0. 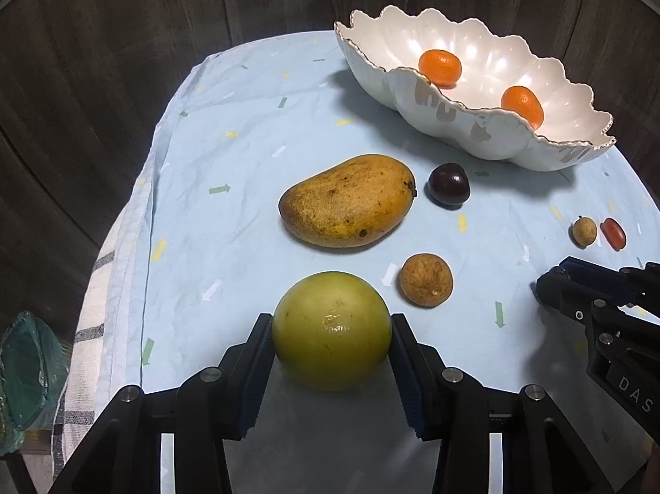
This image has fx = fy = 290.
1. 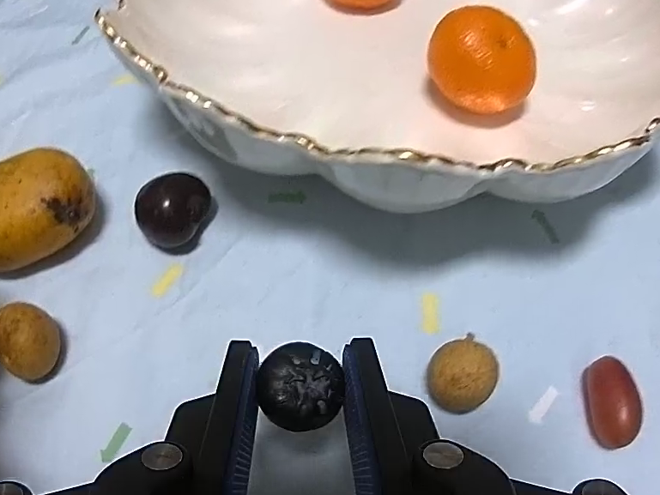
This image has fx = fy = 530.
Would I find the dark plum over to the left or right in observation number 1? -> left
